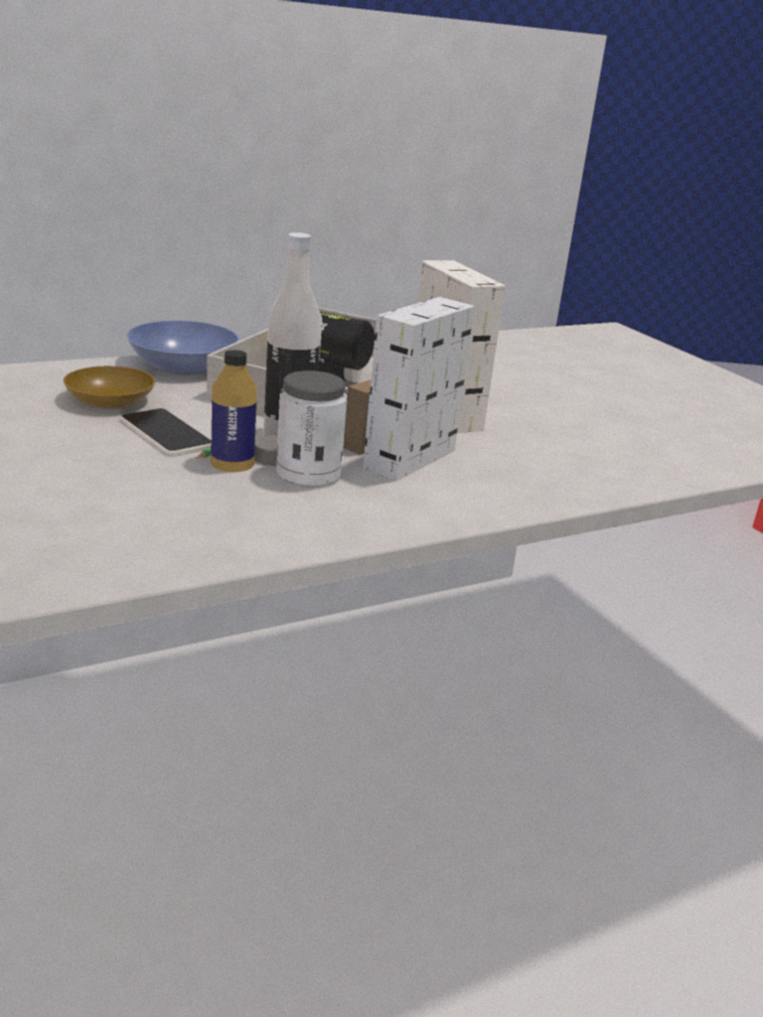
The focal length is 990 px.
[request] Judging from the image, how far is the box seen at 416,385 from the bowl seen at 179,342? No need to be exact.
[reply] 2 ft.
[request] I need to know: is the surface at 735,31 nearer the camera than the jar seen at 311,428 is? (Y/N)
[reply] N.
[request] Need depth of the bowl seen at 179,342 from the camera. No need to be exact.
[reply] 6 ft.
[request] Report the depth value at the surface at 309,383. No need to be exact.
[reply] 4 ft.
